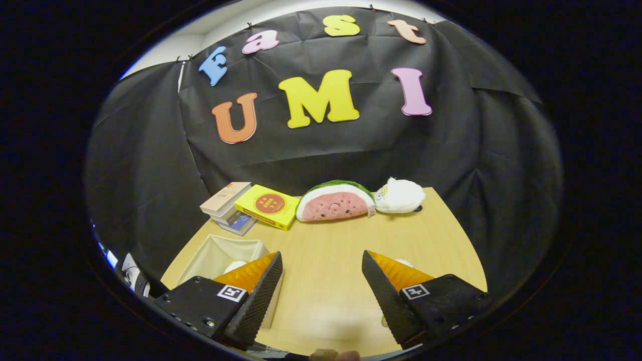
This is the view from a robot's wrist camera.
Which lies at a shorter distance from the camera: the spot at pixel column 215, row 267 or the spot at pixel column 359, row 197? I'd say the spot at pixel column 215, row 267.
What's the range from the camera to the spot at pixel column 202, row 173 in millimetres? About 917 millimetres from the camera.
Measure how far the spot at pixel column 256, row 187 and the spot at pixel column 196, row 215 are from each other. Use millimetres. Looks like 662 millimetres.
